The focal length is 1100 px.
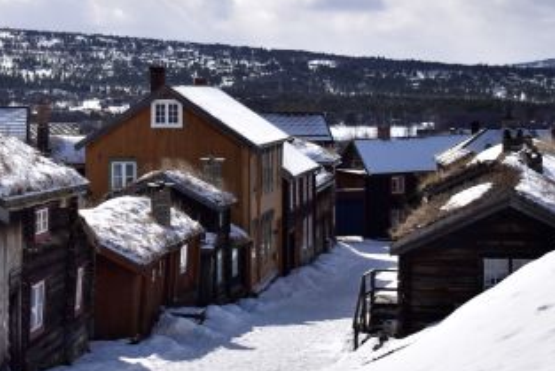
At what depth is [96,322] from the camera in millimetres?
31611

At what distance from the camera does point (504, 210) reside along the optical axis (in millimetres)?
26714

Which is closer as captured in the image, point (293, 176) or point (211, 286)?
point (211, 286)

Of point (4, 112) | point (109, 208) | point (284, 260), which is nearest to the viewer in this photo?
point (109, 208)

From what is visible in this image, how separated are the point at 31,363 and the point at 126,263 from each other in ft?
22.4

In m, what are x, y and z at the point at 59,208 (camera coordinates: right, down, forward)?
(-5.38, 0.57, 26.95)

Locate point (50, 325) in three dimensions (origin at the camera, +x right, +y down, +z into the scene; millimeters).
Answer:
(-5419, 3350, 26140)

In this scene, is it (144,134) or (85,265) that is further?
(144,134)

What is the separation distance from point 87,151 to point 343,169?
110ft

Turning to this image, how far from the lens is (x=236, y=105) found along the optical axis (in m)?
55.3

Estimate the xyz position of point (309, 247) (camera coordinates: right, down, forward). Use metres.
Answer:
(1.71, 3.36, 60.21)

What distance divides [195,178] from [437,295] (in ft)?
58.1

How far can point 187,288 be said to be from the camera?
38.6 m

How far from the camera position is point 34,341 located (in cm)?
2472

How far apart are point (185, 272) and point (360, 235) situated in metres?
41.5

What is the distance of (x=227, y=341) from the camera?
3352 centimetres

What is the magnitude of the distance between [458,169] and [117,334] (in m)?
12.9

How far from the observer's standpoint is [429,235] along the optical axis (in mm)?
26659

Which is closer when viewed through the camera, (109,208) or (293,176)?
(109,208)

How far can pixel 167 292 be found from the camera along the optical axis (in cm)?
3637

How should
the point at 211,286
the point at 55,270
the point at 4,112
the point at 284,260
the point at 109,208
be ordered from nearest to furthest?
the point at 55,270 < the point at 109,208 < the point at 211,286 < the point at 284,260 < the point at 4,112

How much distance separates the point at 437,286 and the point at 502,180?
10.6 feet

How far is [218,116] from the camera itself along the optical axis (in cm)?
4765
